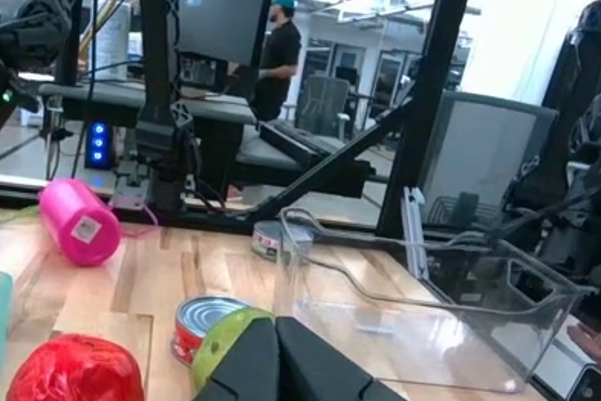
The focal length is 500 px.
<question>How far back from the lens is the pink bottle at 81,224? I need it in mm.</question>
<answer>547 mm</answer>
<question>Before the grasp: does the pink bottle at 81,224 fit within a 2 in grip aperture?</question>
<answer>No</answer>
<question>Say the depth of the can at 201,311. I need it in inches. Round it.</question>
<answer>17 in</answer>
